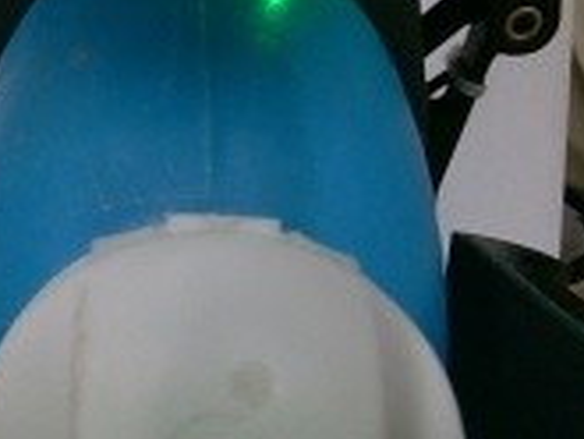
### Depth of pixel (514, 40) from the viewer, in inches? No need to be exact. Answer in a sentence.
Pixel (514, 40) sits 5 inches from the camera.

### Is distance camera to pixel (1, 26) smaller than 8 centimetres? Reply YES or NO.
NO.

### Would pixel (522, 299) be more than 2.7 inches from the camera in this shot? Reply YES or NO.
YES.

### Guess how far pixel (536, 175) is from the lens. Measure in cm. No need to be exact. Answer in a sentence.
Pixel (536, 175) is at a depth of 32 centimetres.

